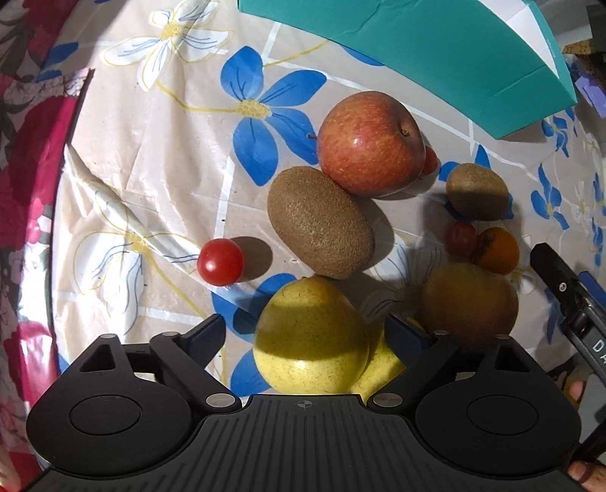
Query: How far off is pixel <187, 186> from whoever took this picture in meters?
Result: 0.163
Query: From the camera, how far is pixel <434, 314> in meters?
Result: 0.150
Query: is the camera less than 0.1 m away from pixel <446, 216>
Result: nope
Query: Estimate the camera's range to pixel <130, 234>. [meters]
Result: 0.153
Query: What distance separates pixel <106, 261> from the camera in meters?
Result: 0.148
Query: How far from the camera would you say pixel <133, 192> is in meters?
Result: 0.155
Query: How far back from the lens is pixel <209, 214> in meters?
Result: 0.166
